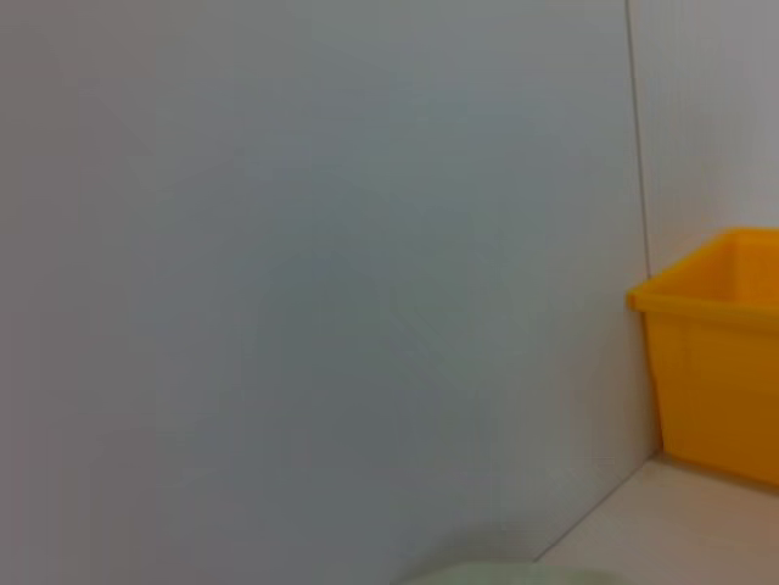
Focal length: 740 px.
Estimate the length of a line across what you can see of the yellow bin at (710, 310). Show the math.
Physical span ≈ 14.2 cm
Edges: (703, 246), (703, 464)
Span in pixels = 464 - 246 = 218 px
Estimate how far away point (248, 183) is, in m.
0.27
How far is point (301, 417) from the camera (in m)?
0.30
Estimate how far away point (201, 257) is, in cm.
26.3
